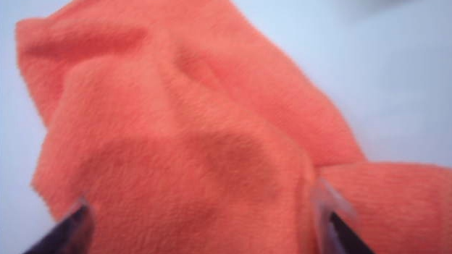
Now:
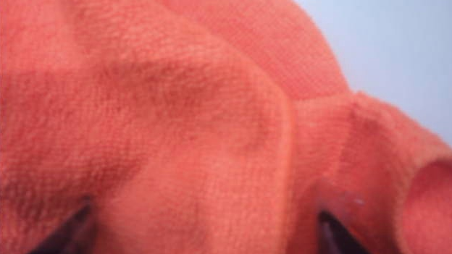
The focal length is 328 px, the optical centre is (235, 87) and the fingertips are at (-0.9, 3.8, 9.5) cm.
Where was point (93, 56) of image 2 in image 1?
[184, 129]
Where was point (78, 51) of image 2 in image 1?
[175, 127]
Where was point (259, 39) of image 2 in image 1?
[294, 116]
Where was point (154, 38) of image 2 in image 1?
[221, 116]
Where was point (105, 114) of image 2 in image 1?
[189, 169]
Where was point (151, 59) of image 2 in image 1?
[218, 129]
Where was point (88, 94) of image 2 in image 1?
[179, 155]
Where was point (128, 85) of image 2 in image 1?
[204, 148]
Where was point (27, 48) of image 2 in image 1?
[143, 126]
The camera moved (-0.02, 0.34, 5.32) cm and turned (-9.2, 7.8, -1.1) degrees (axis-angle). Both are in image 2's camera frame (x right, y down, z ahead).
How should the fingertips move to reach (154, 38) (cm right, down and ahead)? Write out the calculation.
Match in image 1: (221, 116)
Lens distortion: small
Without the rotation = (221, 116) rotated by (9.2, -7.8, 1.1) degrees = (176, 62)
Disparity in y = 62 - 38 = 24 px
Pixels from centre = 62 - 87 = -25 px
Depth = (focal length * move down - pixels from centre * move ahead) / disparity = (328 * 0.34 - (-25) * 5.32) / 24 = (111.52 - (-133)) / 24 = 244.52 / 24 = 10.2 cm
Right of the camera = (x - centre x) * depth / focal length = (154 - 235) * 10.2 / 328 = -2.5 cm
Down from the camera = (y - centre y) * depth / focal length = (38 - 87) * 10.2 / 328 = -1.5 cm
Offset = (right, down, depth) - fingertips = (-2.5, -1.5, 10.2) - (-0.9, 3.8, 9.5) = (-1.6, -5.3, 0.7) cm
Between the fingers? no
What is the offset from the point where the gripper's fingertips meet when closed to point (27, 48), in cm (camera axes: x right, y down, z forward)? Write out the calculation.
Match in image 1: (143, 126)
Lens distortion: small
Without the rotation = (143, 126) rotated by (9.2, -7.8, 1.1) degrees = (93, 71)
Disparity in x = 93 - 27 = 66 px
Pixels from centre = 93 - 235 = -142 px
Depth = (focal length * move right - pixels from centre * move ahead) / disparity = (328 * (-0.02) - (-142) * 5.32) / 66 = (-6.56 - (-755.44)) / 66 = 748.88 / 66 = 11.3 cm
Right of the camera = (x - centre x) * depth / focal length = (27 - 235) * 11.3 / 328 = -7.2 cm
Down from the camera = (y - centre y) * depth / focal length = (48 - 87) * 11.3 / 328 = -1.3 cm
Offset = (right, down, depth) - fingertips = (-7.2, -1.3, 11.3) - (-0.9, 3.8, 9.5) = (-6.3, -5.1, 1.8) cm
Between the fingers? no
